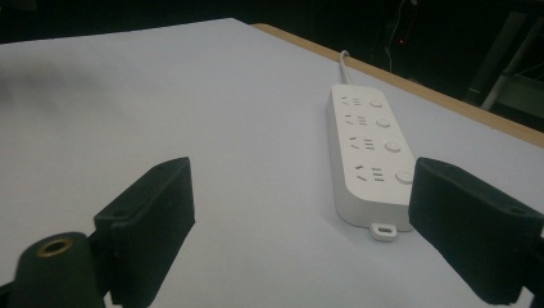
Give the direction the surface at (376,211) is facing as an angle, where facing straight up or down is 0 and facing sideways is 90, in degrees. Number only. 85
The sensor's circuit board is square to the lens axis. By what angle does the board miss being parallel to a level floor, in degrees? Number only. 51
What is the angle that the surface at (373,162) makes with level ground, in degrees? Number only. 0
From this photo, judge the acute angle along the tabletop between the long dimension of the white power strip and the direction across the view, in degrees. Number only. 85
